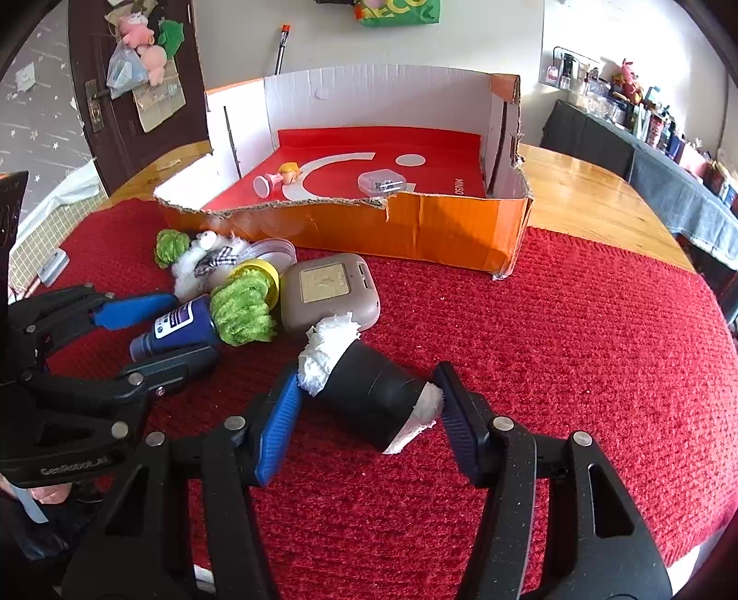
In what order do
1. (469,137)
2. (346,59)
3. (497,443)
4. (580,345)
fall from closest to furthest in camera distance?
(497,443) < (580,345) < (469,137) < (346,59)

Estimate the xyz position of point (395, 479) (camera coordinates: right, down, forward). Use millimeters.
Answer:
(11, 72, 94)

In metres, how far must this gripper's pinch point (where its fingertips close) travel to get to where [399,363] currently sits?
0.015

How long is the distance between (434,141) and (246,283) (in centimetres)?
27.4

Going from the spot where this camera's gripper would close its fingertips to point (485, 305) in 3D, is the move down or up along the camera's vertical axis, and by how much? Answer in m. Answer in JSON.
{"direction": "up", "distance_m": 0.030}

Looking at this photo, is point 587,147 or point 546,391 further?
point 587,147

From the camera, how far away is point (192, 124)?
1186mm

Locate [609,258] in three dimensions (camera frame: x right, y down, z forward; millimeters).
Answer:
(203, -30, 173)

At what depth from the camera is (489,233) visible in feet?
0.458

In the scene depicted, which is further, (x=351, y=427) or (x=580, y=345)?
(x=580, y=345)

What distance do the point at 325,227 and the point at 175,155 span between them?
56.3 cm

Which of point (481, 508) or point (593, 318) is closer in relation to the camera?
point (481, 508)

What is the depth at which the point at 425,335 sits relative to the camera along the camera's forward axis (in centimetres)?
14.0

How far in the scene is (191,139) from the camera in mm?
1227

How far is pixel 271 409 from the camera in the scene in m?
0.083

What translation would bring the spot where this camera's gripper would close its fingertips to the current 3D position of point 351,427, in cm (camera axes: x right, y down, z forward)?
(-0.7, 1.6, -2.6)

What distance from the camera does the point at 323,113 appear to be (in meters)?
0.300

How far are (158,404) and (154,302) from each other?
0.062 meters

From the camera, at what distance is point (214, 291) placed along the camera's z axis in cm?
12.8

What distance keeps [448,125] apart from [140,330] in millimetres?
352

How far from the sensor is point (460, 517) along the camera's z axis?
3.17 inches

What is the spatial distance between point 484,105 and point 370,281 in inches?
10.06

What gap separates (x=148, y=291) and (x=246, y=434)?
173mm

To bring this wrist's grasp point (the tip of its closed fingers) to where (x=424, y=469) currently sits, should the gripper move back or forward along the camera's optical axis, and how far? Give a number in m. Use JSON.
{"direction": "back", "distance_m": 0.033}

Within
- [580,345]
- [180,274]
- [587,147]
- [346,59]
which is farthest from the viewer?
[346,59]

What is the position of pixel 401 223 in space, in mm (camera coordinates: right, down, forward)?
(18, -37, 146)

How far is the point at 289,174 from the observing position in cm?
24.9
